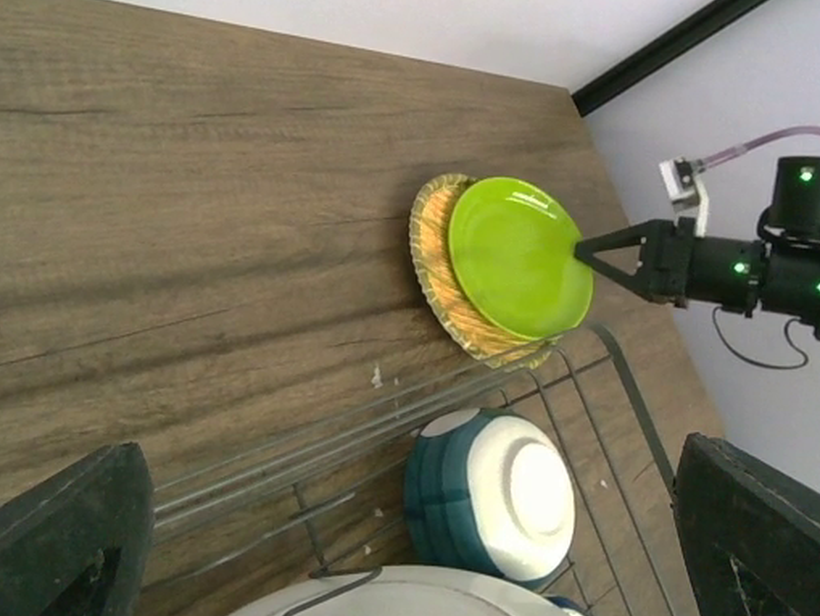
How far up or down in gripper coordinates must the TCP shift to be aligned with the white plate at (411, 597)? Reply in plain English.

The TCP, moving up or down in the end effector's frame to center on the white plate at (411, 597), needs to go 7.5 in down.

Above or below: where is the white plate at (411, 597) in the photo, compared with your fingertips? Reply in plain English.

The white plate at (411, 597) appears below the fingertips in the photo.

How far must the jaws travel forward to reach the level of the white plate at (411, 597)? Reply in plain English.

In the pointing direction, the distance still to close between the jaws and the white plate at (411, 597) is 4.7 in.

